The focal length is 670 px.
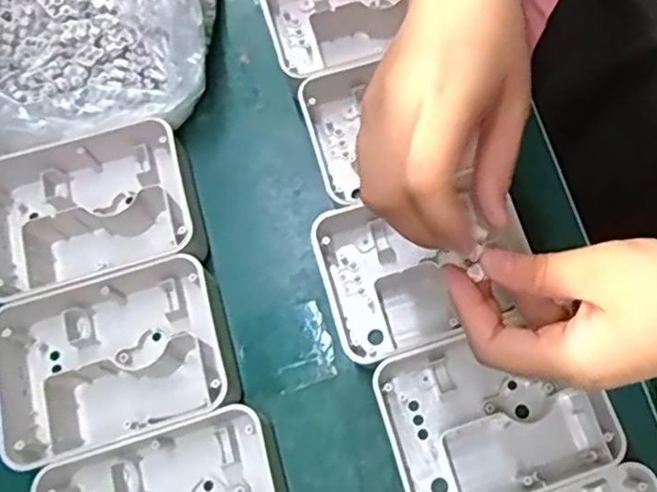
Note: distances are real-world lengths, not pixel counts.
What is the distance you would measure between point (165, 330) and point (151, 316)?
0.014 metres

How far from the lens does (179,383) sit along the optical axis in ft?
1.432

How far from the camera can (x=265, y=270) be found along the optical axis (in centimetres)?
46.2

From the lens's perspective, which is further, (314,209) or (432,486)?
(314,209)

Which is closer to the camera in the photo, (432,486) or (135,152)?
(432,486)

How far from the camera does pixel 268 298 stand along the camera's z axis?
0.457 meters

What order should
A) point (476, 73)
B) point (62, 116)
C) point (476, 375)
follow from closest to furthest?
point (476, 73) < point (476, 375) < point (62, 116)

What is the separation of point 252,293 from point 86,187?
0.139 meters

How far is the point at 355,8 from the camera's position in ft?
1.549

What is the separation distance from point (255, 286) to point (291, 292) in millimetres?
24

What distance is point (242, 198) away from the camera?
1.578 ft

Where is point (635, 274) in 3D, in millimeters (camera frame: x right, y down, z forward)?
(115, 11, 240)

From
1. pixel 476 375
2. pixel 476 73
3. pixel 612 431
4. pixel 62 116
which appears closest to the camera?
pixel 476 73

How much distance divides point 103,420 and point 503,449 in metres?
0.246

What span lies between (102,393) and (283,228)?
0.500 feet

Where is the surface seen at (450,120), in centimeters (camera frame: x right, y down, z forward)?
(4.4, -4.6, 23.9)

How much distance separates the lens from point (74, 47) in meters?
0.489

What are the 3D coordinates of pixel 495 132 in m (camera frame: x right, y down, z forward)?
(0.068, -0.046, 0.267)

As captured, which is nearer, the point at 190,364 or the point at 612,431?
the point at 612,431

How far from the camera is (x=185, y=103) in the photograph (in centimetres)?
45.7

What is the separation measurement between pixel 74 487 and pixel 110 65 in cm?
27.2

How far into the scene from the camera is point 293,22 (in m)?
0.507

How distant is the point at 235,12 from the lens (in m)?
0.521
